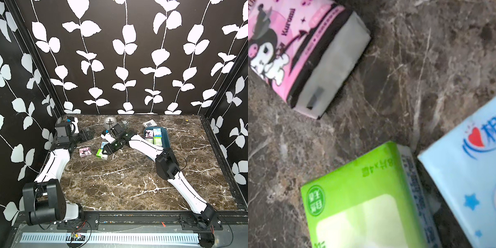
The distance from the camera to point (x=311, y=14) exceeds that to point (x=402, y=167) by 0.033 metres.
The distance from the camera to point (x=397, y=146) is 0.112 metres.
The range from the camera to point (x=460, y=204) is 0.088 metres.
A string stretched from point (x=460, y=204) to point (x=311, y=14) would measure 0.108 metres.
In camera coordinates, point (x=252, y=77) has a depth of 0.202 metres.
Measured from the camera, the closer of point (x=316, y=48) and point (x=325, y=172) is point (x=316, y=48).
